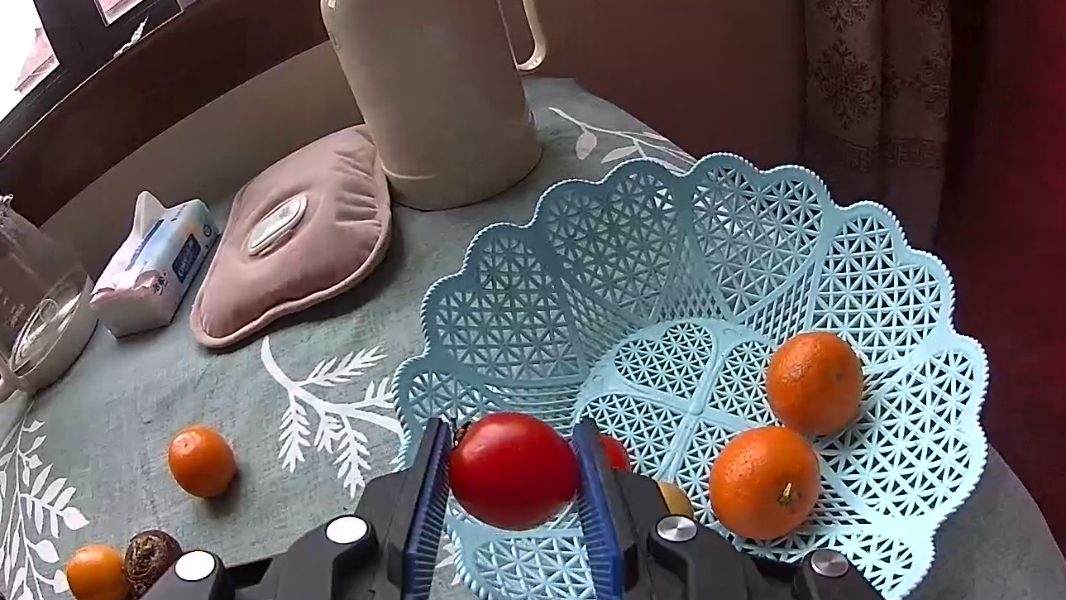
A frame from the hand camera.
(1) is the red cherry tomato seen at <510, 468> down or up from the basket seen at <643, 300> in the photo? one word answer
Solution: down
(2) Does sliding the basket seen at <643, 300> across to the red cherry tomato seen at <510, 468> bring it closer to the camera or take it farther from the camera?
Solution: closer
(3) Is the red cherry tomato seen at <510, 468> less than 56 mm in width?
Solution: Yes.
